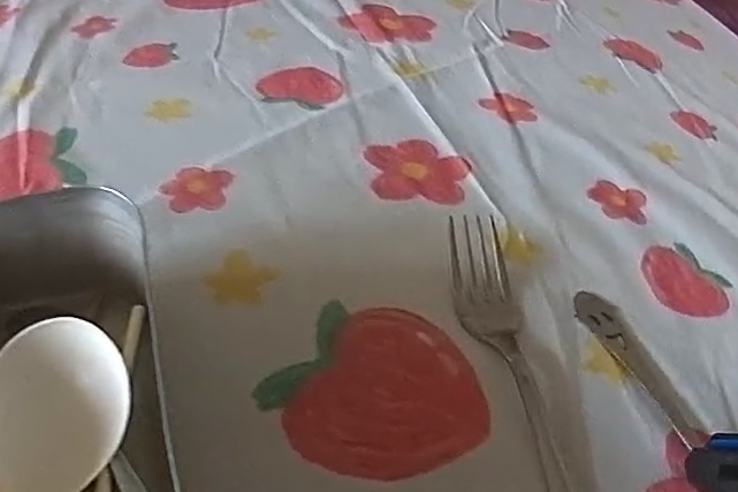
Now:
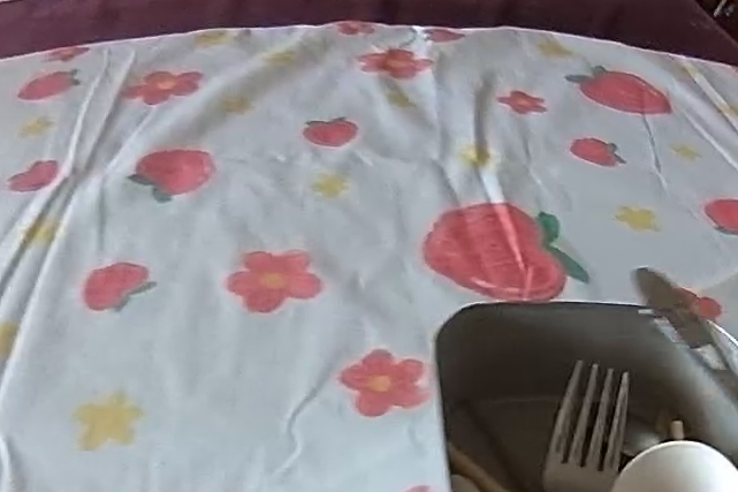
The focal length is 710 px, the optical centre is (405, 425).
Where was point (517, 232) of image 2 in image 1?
[29, 153]
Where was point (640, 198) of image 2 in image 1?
[182, 89]
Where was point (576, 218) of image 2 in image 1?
[99, 125]
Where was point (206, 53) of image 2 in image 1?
out of view
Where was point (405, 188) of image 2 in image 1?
out of view
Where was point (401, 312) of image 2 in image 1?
out of view
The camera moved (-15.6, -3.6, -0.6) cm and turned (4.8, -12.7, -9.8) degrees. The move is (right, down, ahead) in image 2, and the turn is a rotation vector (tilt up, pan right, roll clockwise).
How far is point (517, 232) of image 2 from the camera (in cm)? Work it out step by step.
Match in image 1: (29, 153)
Lens distortion: too large to triangulate
Depth by eye ≈ 36.6 cm
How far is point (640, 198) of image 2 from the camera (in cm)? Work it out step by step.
Match in image 1: (182, 89)
Lens distortion: too large to triangulate
Depth by eye ≈ 39.9 cm
